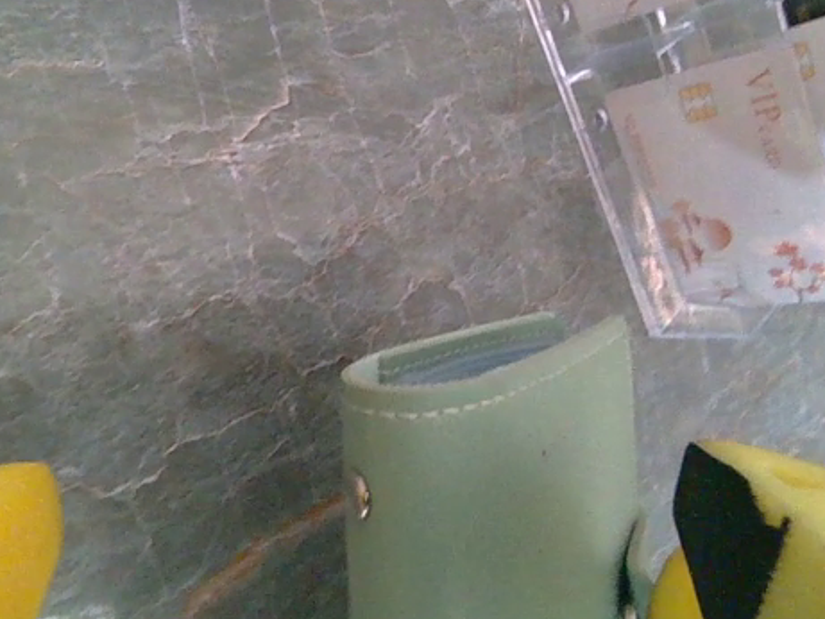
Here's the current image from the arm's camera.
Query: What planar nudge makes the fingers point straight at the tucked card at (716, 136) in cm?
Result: right 10.7, up 0.1
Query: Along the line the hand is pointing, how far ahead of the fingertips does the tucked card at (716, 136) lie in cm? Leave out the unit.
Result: 13.7
